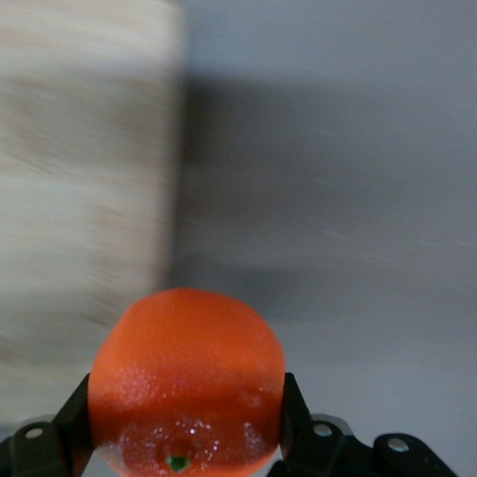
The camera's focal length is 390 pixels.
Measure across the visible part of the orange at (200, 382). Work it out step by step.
Physical size ~ 6.6 cm
Edge pixels: (88, 382), (283, 382)
Size in the image = 283 - 88 = 195 px
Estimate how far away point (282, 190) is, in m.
0.185
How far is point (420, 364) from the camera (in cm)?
24.8
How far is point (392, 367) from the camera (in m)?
0.248
